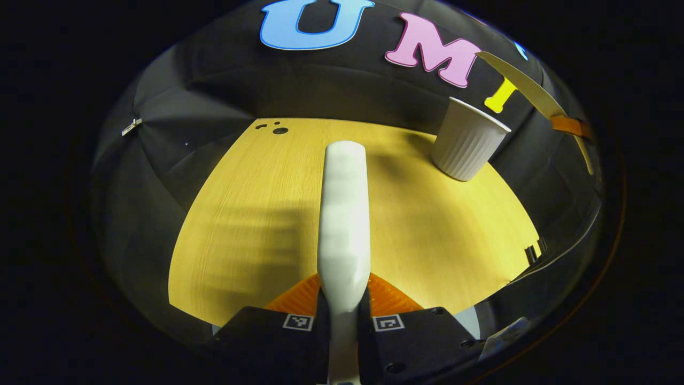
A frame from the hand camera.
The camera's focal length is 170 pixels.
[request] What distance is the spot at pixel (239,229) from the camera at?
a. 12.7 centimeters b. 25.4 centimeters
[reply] b.
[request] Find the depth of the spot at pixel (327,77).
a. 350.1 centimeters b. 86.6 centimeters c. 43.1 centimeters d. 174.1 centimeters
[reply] c.
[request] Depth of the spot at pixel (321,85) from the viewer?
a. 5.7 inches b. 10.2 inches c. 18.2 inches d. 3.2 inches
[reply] c.
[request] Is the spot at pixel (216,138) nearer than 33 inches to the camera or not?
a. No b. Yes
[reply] b.
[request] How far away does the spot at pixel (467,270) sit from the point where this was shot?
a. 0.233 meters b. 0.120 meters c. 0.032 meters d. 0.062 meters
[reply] a.
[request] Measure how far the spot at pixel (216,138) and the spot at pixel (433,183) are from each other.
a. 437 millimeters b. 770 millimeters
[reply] b.
